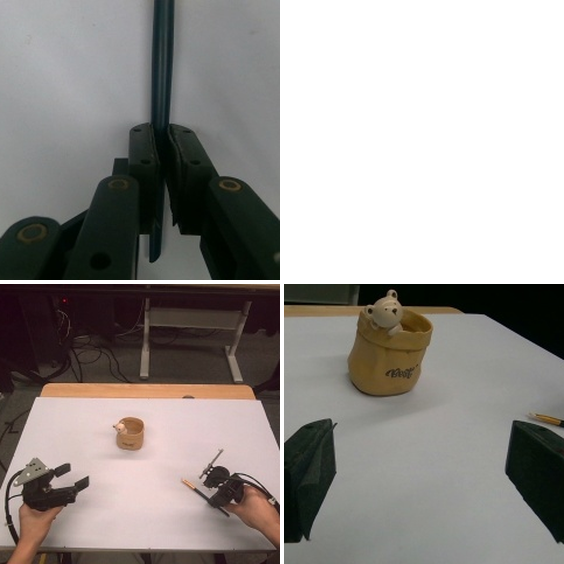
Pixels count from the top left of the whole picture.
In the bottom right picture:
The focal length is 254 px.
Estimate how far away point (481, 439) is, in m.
0.28
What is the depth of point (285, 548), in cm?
15.1
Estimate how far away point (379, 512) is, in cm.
18.3
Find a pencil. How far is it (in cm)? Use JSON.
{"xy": [558, 423], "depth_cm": 32.8}
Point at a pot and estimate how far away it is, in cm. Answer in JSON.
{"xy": [390, 354], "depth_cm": 25.3}
